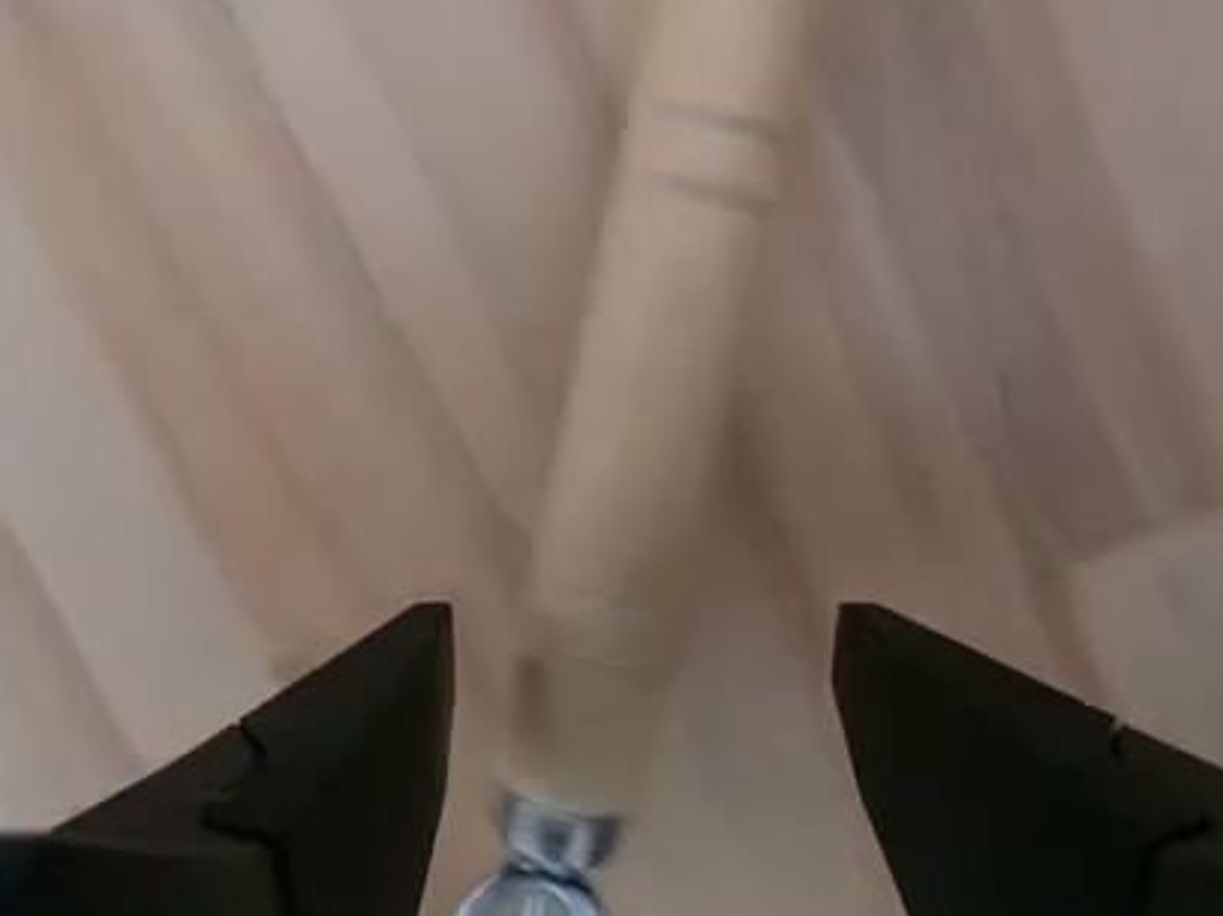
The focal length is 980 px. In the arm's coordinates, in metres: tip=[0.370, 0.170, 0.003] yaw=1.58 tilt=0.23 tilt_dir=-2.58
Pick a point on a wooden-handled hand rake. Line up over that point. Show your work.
Wooden-handled hand rake: at (647, 388)
Going straight down, the gripper lands at: (653, 655)
Error right in the picture ~ -0.001 m
Error up in the picture ~ 0.030 m
Picture right, in the arm's axes = (cos(yaw), sin(yaw)) = (cos(1.58), sin(1.58)) = (-0.009, 1.000)
Picture up, in the arm's axes = (-sin(yaw), cos(yaw)) = (-1.000, -0.009)
Move = error right * picture right + error up * picture up = -0.001 * (-0.009, 1.000) + 0.030 * (-1.000, -0.009) = (-0.030, -0.001) m
Goal = tip + move = (0.370, 0.170) + (-0.030, -0.001) = (0.340, 0.169) m
Distance to move = sqrt((-0.030)**2 + (-0.001)**2) = 0.030 m
Already lined up (within 0.02 m)? 0.030 >= 0.02, so no
